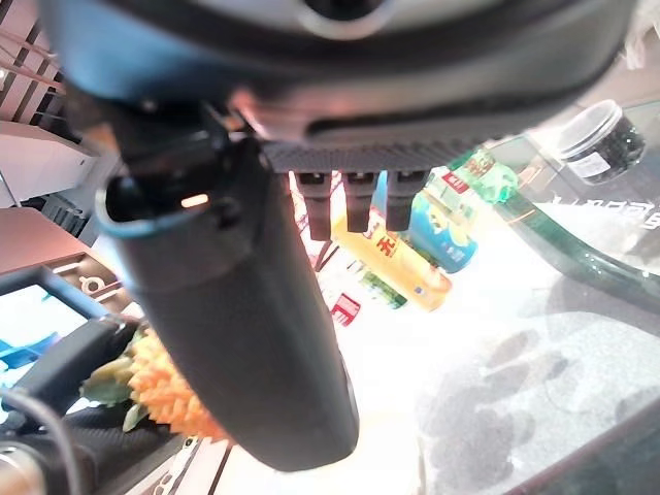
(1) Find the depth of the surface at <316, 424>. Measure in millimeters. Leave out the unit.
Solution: 93
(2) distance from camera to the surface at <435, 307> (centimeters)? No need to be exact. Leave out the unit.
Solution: 44
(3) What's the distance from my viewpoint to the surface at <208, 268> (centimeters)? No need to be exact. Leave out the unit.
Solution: 6
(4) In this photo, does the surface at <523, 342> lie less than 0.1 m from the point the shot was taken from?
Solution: no
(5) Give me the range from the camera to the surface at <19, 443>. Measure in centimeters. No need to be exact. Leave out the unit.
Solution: 23
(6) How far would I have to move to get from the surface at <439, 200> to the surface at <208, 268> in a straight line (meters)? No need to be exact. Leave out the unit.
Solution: 0.42
